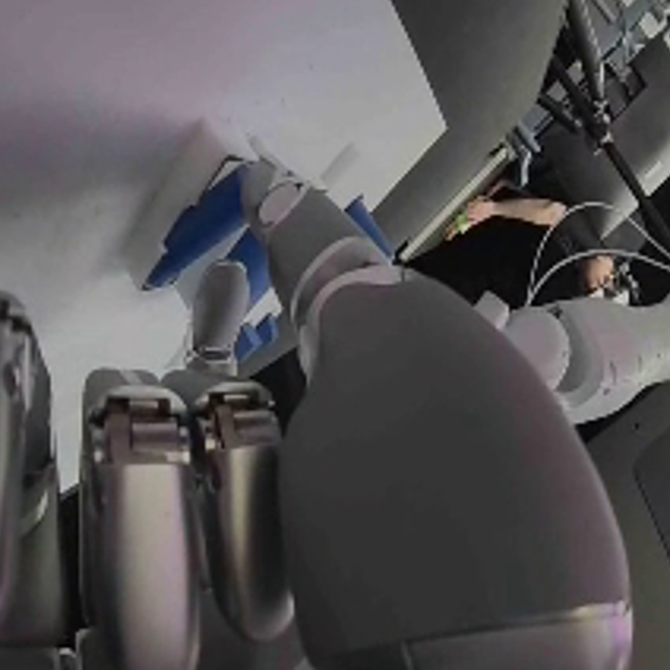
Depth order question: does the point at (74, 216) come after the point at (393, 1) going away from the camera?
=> no
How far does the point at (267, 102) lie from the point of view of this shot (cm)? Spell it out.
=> fourteen centimetres
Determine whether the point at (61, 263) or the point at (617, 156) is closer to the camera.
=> the point at (61, 263)
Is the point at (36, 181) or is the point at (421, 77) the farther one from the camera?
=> the point at (421, 77)
